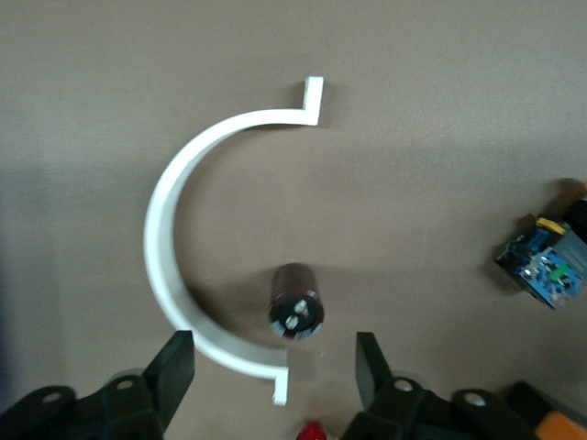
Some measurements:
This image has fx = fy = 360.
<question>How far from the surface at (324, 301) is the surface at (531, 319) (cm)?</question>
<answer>14.3</answer>
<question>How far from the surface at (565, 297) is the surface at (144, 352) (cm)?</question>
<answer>26.5</answer>
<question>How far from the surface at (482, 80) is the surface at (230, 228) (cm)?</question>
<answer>17.7</answer>
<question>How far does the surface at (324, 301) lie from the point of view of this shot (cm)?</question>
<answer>23.4</answer>
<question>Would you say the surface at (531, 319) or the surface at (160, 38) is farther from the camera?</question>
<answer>surface at (531, 319)</answer>
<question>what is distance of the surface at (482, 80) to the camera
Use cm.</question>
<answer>21.0</answer>
